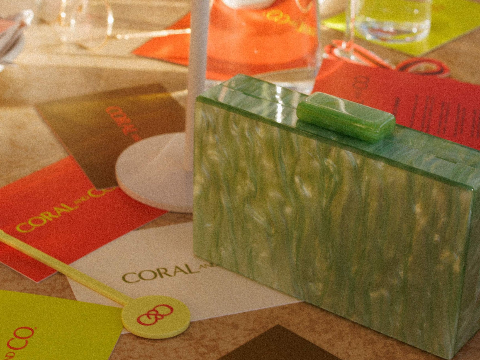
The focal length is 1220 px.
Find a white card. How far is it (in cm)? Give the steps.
Pixel: (172, 274)
Edges: (80, 257), (297, 301)
Size in pixels = sqrt((297 - 80)^2 + (301 - 257)^2) = 221 px
Actual size: about 13.5 cm
Distance = focal length * actual size / size in pixels = 1220 * 13.5 / 221 = 74.5 cm
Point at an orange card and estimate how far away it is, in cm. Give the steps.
Pixel: (249, 37)
Edges: (133, 53), (316, 24)
Size in pixels = sqrt((316 - 133)^2 + (53 - 24)^2) = 185 px
Actual size: about 13.3 cm
Distance = focal length * actual size / size in pixels = 1220 * 13.3 / 185 = 87.7 cm
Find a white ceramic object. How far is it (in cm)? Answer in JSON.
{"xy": [174, 151], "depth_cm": 85.3}
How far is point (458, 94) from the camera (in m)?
0.923
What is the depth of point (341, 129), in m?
0.692
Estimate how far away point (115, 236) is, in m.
0.782
